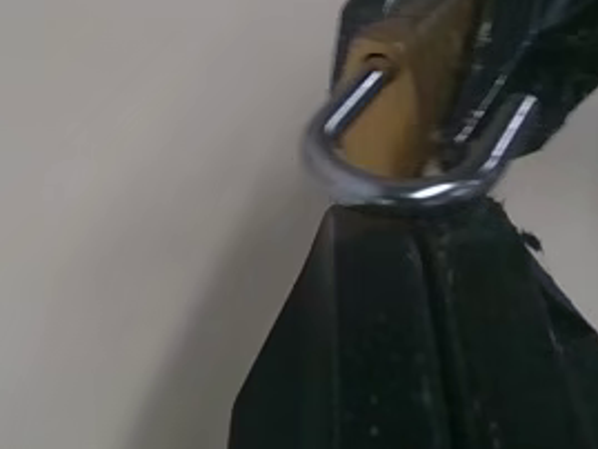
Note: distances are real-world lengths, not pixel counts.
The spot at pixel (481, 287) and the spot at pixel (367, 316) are 1.0 cm apart.
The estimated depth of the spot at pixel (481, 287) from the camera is 7.2 cm.
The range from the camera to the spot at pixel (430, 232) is 7.8 cm.
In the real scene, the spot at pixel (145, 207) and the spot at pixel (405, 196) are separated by 19.1 cm, point to point.
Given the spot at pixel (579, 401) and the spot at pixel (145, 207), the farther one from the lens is the spot at pixel (145, 207).
